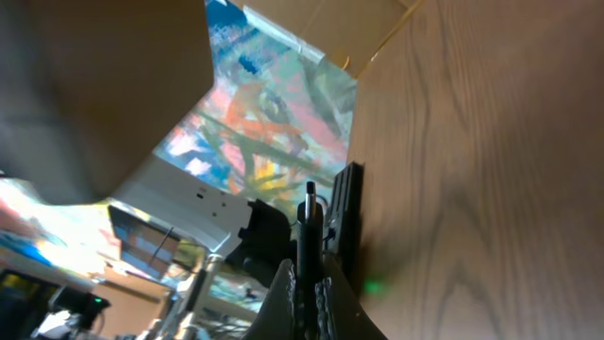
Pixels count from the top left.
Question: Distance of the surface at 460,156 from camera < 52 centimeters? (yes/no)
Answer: Yes

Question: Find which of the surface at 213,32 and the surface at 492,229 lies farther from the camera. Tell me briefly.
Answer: The surface at 213,32 is the farther one.

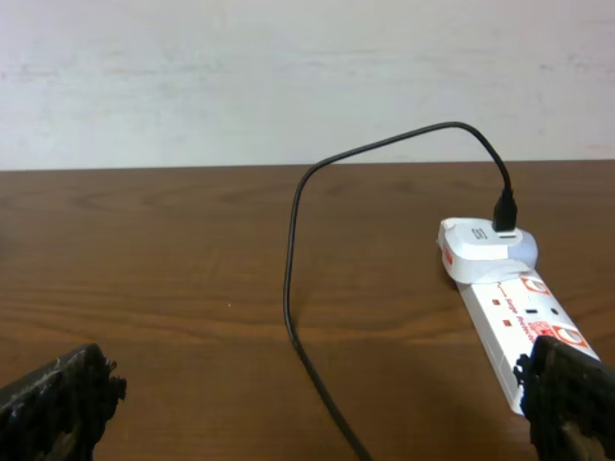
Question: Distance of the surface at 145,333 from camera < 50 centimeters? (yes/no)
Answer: Yes

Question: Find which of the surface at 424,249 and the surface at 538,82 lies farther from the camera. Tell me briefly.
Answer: The surface at 538,82 is the farther one.

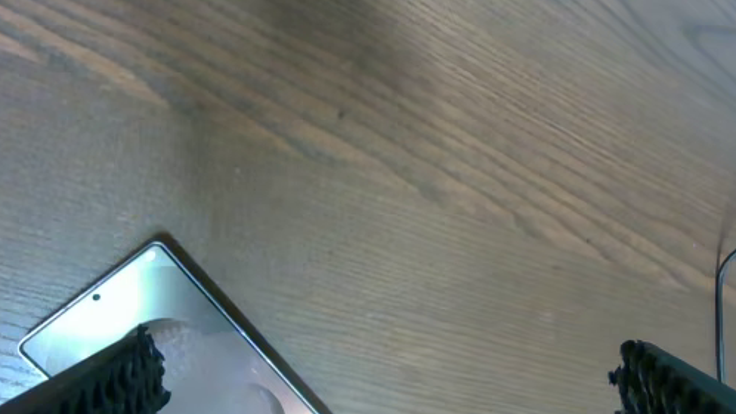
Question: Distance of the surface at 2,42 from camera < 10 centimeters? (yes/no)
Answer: No

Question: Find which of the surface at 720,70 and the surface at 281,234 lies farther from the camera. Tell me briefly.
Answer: The surface at 720,70 is the farther one.

